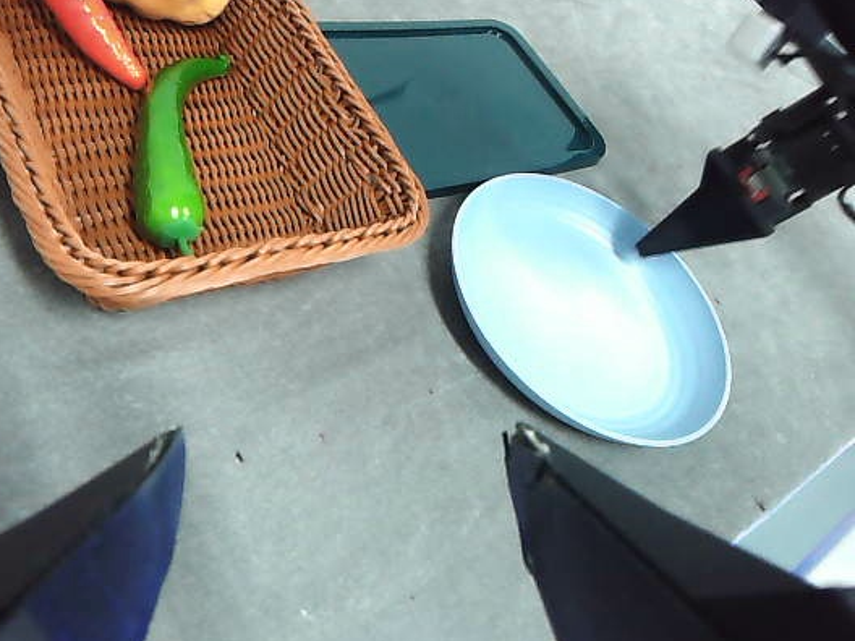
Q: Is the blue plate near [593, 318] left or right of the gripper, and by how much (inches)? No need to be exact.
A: 6 in right.
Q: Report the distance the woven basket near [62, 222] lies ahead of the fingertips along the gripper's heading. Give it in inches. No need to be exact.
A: 7 in.
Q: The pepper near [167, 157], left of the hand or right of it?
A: Left.
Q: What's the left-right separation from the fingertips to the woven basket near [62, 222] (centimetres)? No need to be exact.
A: 11 cm left.
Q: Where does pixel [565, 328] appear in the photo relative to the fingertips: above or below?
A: Above.
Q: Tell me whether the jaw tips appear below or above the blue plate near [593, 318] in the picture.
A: Below.
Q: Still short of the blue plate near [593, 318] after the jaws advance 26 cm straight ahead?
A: Yes.
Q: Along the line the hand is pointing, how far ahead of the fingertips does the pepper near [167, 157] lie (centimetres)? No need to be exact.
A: 25 cm.
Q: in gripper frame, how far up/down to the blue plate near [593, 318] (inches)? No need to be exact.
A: 4 in down.
